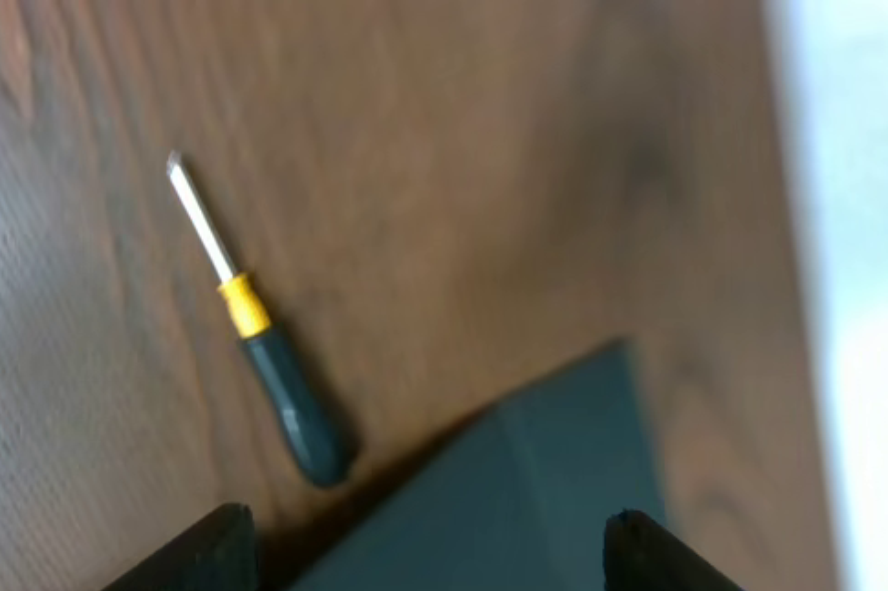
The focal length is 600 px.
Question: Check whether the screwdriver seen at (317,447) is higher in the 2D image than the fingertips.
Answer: Yes.

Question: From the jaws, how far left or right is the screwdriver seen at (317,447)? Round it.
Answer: I'd say 2 inches to the left.

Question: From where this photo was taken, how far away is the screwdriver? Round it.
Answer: About 10 inches from the camera.

